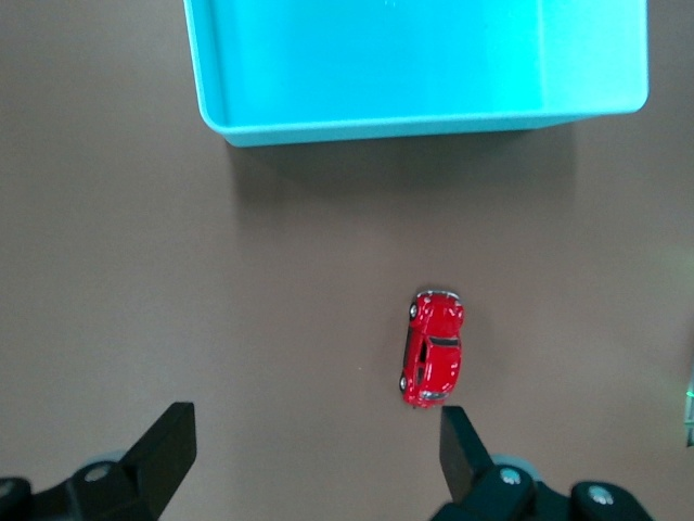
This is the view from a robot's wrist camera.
- Estimate the true distance between the spot at (564, 462) and the spot at (625, 470). In cm, please.
- 7.5 cm.
- What's the depth of the spot at (564, 462) in this frame (cm)?
- 41.4 cm.
- Give the depth of the spot at (197, 212) relative to the camera. In cm, please.
- 32.1 cm.
